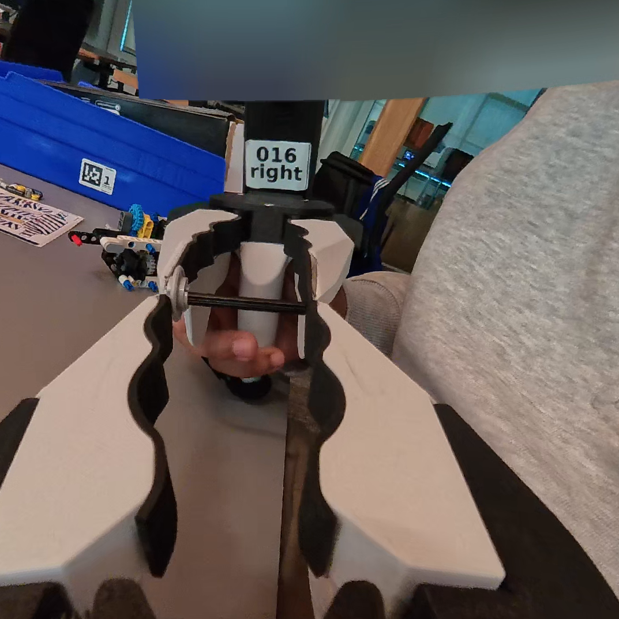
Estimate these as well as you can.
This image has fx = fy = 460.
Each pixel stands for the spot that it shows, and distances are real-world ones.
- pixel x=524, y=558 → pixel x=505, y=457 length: 4.9 in
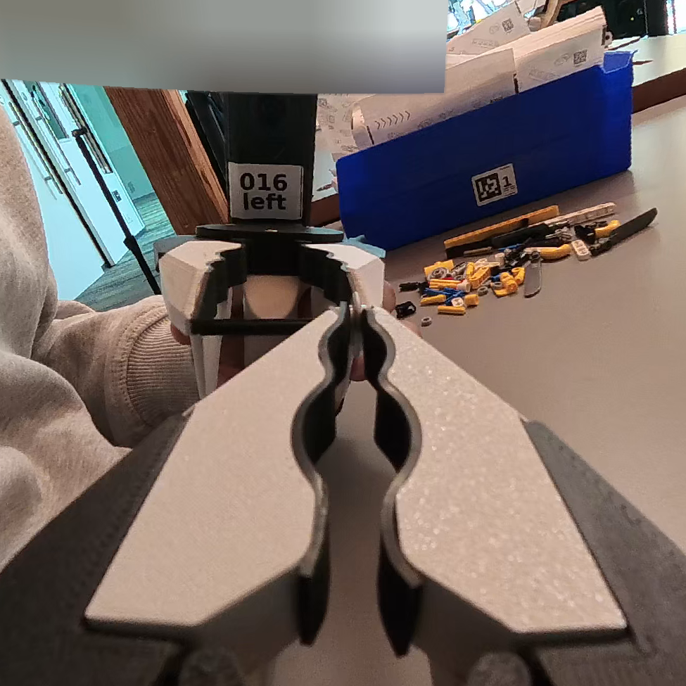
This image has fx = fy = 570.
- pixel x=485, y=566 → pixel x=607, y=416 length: 8.4 in
